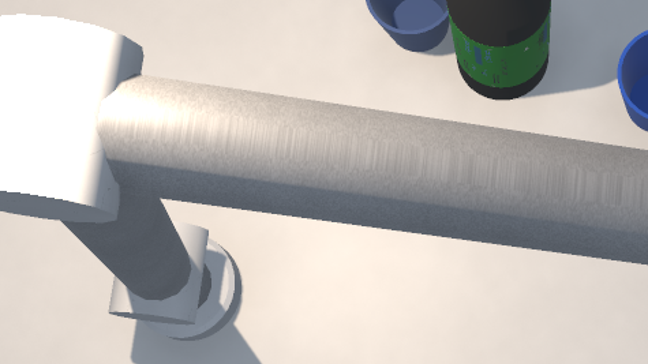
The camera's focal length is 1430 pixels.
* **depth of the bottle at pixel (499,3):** 957 mm
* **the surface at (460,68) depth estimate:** 1150 mm
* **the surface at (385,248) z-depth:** 1151 mm
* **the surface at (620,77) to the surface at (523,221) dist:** 522 mm
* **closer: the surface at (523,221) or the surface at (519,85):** The surface at (523,221)
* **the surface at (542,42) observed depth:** 1060 mm
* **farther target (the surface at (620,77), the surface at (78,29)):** The surface at (620,77)
